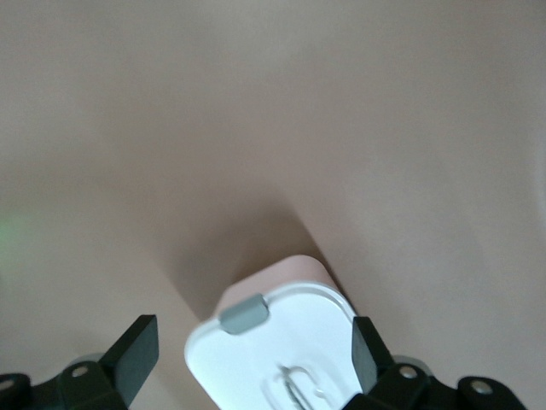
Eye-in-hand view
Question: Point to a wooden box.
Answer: No wooden box in view, so I can't say.

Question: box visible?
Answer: Yes

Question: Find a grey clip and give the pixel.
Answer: (246, 311)

